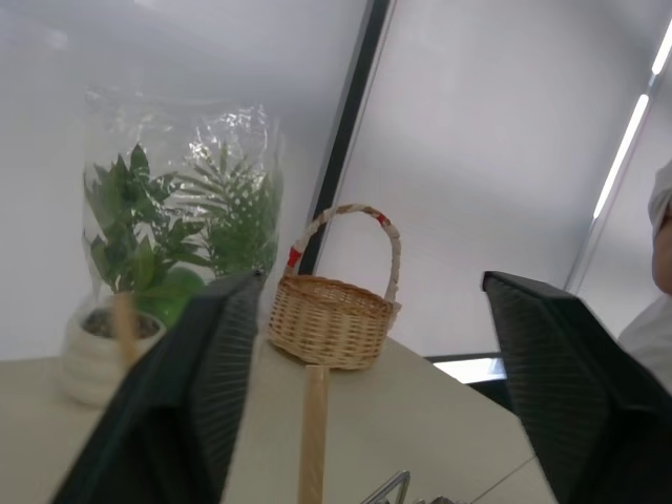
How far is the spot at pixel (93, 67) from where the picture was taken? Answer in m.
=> approx. 0.542 m
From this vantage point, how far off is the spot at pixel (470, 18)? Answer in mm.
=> approx. 891 mm
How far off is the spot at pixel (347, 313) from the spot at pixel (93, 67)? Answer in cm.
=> approx. 47.9 cm
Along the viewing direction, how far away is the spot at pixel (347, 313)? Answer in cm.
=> approx. 60.7 cm
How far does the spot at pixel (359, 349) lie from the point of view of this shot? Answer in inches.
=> approx. 24.5 in
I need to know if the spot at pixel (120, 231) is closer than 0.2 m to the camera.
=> no
